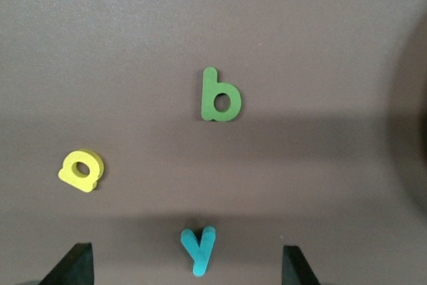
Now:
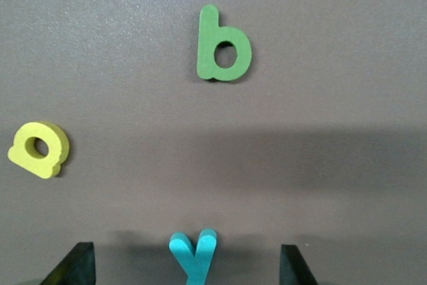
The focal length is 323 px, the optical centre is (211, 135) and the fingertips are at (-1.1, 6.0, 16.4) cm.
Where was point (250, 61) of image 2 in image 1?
[240, 107]
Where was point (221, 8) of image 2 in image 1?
[218, 68]
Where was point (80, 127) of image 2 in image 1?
[112, 153]
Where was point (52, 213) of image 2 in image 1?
[91, 217]
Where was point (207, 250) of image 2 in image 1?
[208, 243]
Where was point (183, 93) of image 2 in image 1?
[190, 129]
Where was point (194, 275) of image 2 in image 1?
[199, 261]
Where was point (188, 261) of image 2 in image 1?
[194, 250]
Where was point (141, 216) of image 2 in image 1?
[158, 217]
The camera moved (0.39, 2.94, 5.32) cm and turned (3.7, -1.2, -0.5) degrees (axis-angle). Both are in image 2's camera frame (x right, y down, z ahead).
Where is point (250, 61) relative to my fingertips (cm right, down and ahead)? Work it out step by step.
In image 1: (240, 107)
Lens distortion: small
Corrected for the turn = (240, 107) rotated by (-3.7, 1.2, 0.5) degrees = (247, 128)
Shift in y = 128 − 61 = 67 px
Pixels from centre = 128 − 135 = -7 px
Depth = (focal length × move down − pixels from centre × move ahead) ÷ shift = (323 × 2.94 − (-7) × 5.32) ÷ 67 = (949.62 − (-37.24)) ÷ 67 = 986.86 ÷ 67 = 14.7 cm
Right of the camera = (x − centre x) × depth ÷ focal length = (250 − 211) × 14.7 ÷ 323 = 1.8 cm
Down from the camera = (y − centre y) × depth ÷ focal length = (61 − 135) × 14.7 ÷ 323 = -3.4 cm
From the fingertips = (right, down, depth) − fingertips = (1.8, -3.4, 14.7) − (-1.1, 6.0, 16.4) = (2.9, -9.4, -1.7) cm
Would the fingertips close on that exact spot? no
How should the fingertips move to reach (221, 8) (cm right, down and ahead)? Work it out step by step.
In image 1: (218, 68)
Lens distortion: small
Corrected for the turn = (218, 68) rotated by (-3.7, 1.2, 0.5) degrees = (225, 90)
Shift in y = 90 − 8 = 82 px
Pixels from centre = 90 − 135 = -45 px
Depth = (focal length × move down − pixels from centre × move ahead) ÷ shift = (323 × 2.94 − (-45) × 5.32) ÷ 82 = (949.62 − (-239.4)) ÷ 82 = 1189.02 ÷ 82 = 14.5 cm
Right of the camera = (x − centre x) × depth ÷ focal length = (221 − 211) × 14.5 ÷ 323 = 0.4 cm
Down from the camera = (y − centre y) × depth ÷ focal length = (8 − 135) × 14.5 ÷ 323 = -5.7 cm
From the fingertips = (right, down, depth) − fingertips = (0.4, -5.7, 14.5) − (-1.1, 6.0, 16.4) = (1.5, -11.7, -1.9) cm
Would the fingertips close on that exact spot? no
